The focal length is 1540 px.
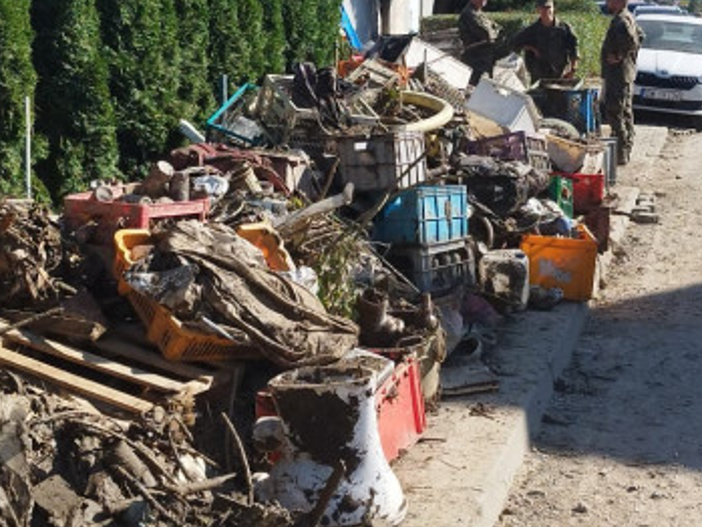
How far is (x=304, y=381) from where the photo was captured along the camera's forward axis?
5.74 metres

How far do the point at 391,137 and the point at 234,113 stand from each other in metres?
3.57

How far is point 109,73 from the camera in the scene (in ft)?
37.7

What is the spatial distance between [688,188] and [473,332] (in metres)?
8.42

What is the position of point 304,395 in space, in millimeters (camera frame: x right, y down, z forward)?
(-162, 468, 5494)

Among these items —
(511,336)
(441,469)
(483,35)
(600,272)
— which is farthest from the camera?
(483,35)

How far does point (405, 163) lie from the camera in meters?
9.64

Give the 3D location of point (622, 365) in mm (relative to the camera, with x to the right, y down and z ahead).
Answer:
(1492, 558, 8389)

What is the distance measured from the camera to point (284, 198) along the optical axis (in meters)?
9.22

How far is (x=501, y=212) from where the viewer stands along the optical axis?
10.3 meters

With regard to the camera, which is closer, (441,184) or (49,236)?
(49,236)

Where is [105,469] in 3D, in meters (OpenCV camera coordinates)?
(-0.84, 0.71, 5.33)

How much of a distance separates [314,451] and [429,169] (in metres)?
4.99

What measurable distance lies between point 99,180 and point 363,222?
3089 millimetres

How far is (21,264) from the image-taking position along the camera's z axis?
6.82m

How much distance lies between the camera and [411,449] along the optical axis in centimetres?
648

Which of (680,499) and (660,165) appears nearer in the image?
(680,499)

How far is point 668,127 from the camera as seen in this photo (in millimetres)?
22830

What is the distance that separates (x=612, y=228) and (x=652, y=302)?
2.35 m

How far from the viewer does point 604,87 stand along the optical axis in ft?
53.3

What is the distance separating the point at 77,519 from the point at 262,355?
1.62m

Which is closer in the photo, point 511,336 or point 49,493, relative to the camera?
point 49,493

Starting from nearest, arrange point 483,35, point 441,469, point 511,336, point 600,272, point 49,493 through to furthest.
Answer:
1. point 49,493
2. point 441,469
3. point 511,336
4. point 600,272
5. point 483,35
